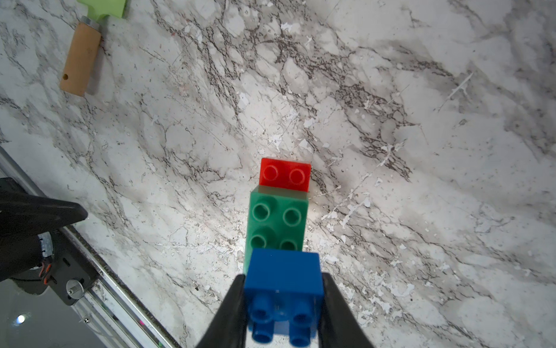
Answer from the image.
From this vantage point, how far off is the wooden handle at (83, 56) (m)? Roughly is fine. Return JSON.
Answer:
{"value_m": 0.24}
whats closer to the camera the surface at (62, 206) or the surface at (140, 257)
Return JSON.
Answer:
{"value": "surface at (62, 206)"}
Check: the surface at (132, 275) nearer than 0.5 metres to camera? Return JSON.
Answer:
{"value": true}
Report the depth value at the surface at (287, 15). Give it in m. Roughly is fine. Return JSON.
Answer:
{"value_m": 0.22}
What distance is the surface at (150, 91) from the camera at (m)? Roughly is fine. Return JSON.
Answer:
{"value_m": 0.26}
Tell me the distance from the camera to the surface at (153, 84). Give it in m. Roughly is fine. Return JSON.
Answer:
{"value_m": 0.25}
